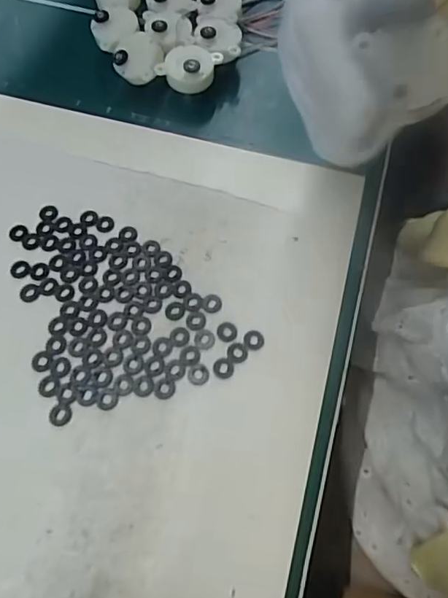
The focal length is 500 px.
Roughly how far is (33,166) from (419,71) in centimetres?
23.7

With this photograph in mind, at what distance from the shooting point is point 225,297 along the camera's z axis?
27.6 centimetres

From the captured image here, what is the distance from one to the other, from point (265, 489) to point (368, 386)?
15.0 centimetres

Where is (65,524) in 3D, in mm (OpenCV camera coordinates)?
(-70, 99, 244)

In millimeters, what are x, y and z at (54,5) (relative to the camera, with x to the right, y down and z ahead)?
(-132, -228, 368)

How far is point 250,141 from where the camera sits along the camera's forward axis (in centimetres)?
31.9

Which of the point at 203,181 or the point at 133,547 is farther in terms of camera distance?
the point at 203,181

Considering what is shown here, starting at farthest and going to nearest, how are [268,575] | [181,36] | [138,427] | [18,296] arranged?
[181,36] > [18,296] > [138,427] > [268,575]

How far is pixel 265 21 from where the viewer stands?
356mm

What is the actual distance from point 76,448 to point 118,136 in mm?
189

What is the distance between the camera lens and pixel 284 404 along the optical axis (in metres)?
0.260

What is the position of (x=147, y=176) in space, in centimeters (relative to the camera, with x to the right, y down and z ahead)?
(-4.7, -7.8, 30.9)

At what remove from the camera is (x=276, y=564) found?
23.1cm

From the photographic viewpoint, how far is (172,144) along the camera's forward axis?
31.7 centimetres

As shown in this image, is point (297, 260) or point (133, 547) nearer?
point (133, 547)

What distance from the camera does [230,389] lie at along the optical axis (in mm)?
261

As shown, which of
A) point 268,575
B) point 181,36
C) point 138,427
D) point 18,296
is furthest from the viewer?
point 181,36

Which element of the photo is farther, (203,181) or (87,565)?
(203,181)

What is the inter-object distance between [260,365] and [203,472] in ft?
0.185

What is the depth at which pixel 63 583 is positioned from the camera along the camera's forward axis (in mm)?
234

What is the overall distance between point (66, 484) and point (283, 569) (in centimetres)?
10.4

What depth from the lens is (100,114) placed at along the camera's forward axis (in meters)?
0.328

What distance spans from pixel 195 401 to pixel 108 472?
0.166 feet
